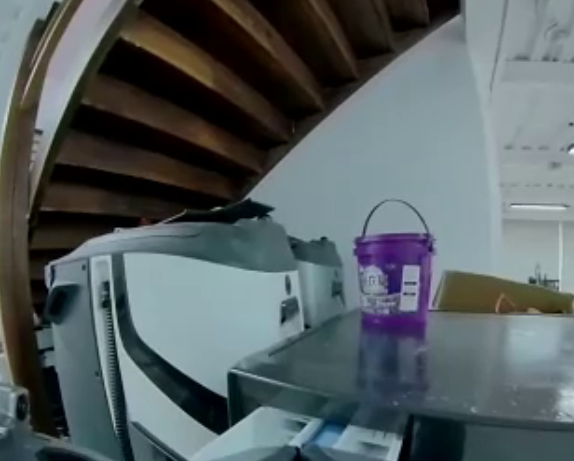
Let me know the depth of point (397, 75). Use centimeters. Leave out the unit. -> 159.8
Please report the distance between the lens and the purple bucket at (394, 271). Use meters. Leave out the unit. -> 0.478
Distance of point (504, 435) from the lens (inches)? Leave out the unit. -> 5.1
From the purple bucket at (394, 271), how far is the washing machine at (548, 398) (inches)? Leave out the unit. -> 13.2
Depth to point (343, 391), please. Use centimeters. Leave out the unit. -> 21.3
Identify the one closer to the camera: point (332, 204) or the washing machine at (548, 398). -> washing machine at (548, 398)
